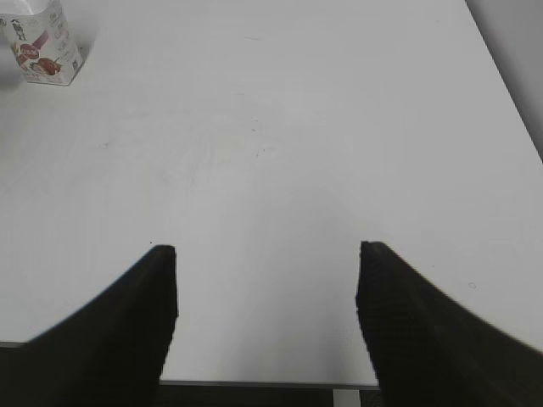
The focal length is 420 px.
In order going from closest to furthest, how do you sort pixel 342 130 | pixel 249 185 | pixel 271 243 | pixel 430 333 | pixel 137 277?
pixel 430 333 < pixel 137 277 < pixel 271 243 < pixel 249 185 < pixel 342 130

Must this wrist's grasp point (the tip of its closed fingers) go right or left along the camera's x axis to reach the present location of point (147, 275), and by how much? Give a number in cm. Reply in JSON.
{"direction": "left", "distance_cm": 2.8}

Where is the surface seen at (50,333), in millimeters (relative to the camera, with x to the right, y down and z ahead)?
(-40, 26, 76)

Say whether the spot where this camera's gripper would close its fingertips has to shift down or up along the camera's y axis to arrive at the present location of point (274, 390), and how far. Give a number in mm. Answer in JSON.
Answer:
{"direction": "down", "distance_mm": 130}

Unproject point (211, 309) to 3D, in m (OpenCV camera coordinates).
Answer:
(-0.051, 0.101, 0.346)

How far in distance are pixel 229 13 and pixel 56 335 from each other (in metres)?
0.60

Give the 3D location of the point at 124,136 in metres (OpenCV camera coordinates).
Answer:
(-0.164, -0.056, 0.459)

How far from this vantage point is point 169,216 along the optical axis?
1.310ft

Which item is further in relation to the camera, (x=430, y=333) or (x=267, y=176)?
(x=267, y=176)

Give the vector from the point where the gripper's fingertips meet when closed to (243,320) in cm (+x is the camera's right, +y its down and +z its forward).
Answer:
(-2.4, 8.3, 22.1)

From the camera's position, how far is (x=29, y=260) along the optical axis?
367 millimetres

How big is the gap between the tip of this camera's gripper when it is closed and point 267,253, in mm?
260

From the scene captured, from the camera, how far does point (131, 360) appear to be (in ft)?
0.28

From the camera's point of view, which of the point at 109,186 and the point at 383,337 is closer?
the point at 383,337

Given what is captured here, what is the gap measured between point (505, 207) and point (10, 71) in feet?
1.92

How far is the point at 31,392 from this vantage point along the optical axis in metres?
0.06

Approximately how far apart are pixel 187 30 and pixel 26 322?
1.361ft

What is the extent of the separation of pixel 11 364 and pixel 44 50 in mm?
478

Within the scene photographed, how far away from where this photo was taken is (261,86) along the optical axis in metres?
0.52

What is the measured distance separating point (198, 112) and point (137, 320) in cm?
41.8

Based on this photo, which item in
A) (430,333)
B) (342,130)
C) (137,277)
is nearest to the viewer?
(430,333)

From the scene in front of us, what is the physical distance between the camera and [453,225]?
40.4cm

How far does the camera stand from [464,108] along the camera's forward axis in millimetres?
506

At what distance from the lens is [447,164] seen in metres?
0.45

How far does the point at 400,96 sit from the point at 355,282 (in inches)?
10.26

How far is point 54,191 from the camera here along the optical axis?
16.22 inches

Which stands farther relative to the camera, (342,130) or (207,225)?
(342,130)
